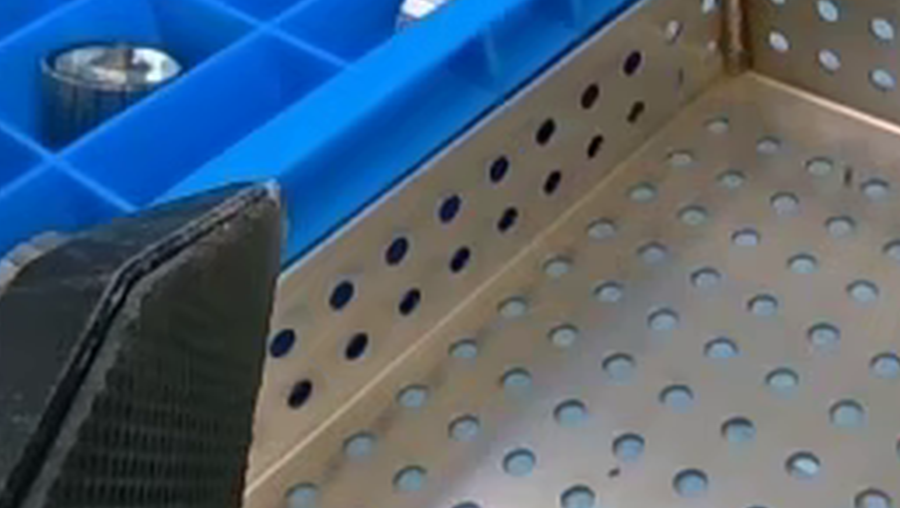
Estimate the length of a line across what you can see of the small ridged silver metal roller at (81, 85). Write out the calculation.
Physical size ≈ 2.9 cm
Edges: (42, 108), (151, 45)
Size in the image = sqrt((151 - 42)^2 + (108 - 45)^2) = 126 px
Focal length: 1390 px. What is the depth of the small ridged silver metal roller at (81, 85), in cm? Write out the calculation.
Distance = focal length * physical size / size in the image = 1390 * 2.9 / 126 = 32.0 cm
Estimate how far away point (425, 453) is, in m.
0.259
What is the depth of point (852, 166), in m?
0.311
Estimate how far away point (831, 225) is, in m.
0.297
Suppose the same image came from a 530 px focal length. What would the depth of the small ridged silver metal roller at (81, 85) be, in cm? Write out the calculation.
Distance = focal length * physical size / size in the image = 530 * 2.9 / 126 = 12.2 cm
